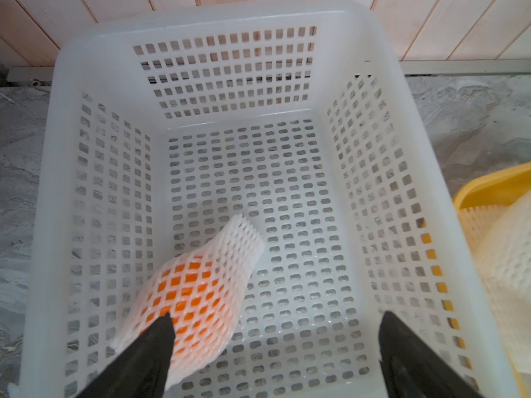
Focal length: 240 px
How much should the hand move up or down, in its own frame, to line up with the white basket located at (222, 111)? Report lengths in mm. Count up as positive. +34
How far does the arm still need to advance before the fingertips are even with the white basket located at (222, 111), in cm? 21.9
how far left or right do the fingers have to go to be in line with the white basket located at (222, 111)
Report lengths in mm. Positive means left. +60
